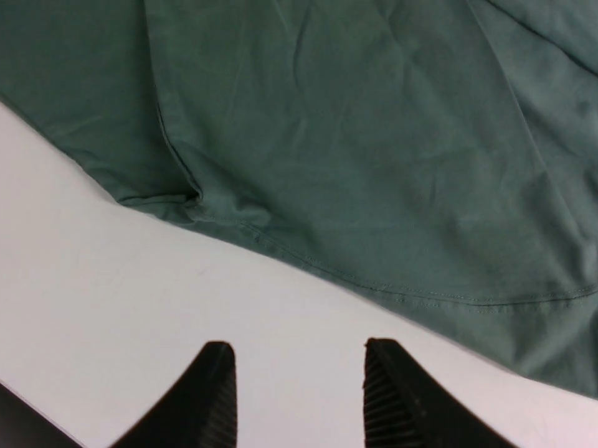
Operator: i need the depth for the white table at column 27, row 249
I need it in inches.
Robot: About 12.8 in.
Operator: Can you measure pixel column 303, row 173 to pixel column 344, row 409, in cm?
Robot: About 13.6 cm.
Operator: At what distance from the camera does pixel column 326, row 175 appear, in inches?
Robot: About 12.9 in.
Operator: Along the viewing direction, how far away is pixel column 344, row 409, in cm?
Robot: About 31.7 cm.
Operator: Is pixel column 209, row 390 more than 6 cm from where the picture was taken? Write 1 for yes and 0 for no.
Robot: 1
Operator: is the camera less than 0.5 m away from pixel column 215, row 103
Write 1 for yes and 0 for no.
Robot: 1
